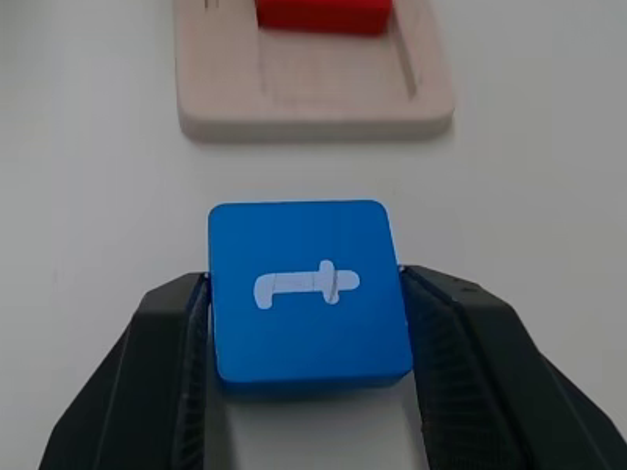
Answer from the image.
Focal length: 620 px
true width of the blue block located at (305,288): 1.2 in.
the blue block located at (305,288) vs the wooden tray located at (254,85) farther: The wooden tray.
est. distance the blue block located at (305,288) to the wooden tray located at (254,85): 2.4 in.
